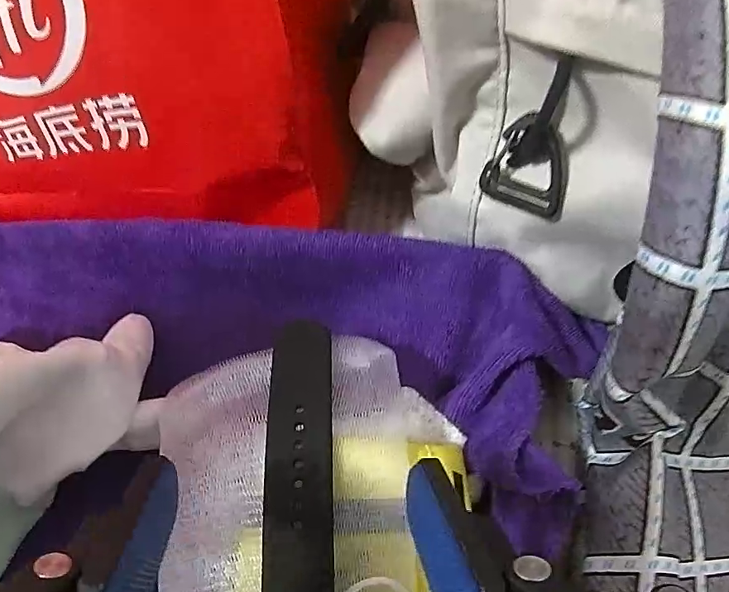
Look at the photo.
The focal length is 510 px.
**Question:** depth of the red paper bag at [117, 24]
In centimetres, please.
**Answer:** 15.4 cm

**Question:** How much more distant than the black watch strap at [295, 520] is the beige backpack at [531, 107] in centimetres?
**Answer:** 4.0 cm

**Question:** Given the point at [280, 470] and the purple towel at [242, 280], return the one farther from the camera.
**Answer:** the purple towel at [242, 280]

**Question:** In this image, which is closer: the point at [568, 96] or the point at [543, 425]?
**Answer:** the point at [568, 96]

